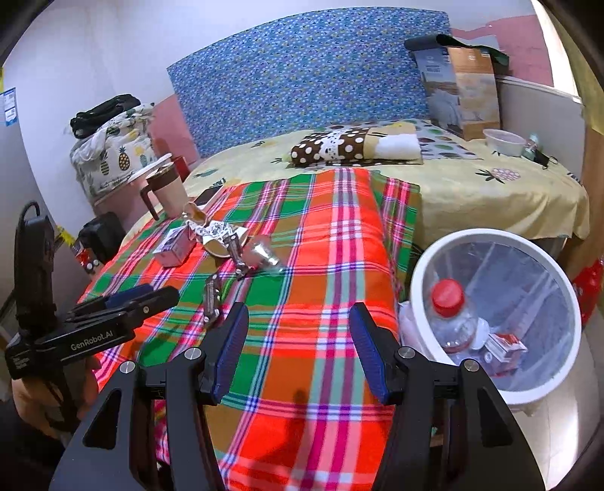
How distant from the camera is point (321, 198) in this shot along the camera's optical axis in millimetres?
406

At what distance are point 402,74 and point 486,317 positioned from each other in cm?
142.7

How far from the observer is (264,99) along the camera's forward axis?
4.107 feet

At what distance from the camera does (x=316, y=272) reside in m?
0.274

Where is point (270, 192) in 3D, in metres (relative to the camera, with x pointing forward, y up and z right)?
(0.477, 0.122, -0.051)

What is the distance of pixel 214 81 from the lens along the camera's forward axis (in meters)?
1.184

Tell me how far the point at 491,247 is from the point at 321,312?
265 mm

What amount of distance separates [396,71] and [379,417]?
158.7 cm

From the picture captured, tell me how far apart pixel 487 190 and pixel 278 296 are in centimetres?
62.2

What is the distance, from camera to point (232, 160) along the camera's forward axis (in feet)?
3.950

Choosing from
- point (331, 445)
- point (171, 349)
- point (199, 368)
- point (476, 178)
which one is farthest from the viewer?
point (476, 178)

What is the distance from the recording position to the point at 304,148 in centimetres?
80.7

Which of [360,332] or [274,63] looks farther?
[274,63]

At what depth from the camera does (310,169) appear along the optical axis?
820 mm

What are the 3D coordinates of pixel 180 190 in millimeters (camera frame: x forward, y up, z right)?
(538, 157, -297)

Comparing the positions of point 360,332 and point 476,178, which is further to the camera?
point 476,178

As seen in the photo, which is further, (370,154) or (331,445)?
(370,154)

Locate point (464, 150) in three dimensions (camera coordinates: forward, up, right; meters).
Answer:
(0.719, 0.423, 0.709)

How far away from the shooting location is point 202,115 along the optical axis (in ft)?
4.404

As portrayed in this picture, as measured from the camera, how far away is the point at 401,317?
0.210 meters

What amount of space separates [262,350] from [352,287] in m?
0.112

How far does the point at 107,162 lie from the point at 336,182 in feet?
3.935

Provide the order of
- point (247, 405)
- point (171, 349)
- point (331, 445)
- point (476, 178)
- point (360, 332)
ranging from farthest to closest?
point (476, 178)
point (171, 349)
point (247, 405)
point (331, 445)
point (360, 332)
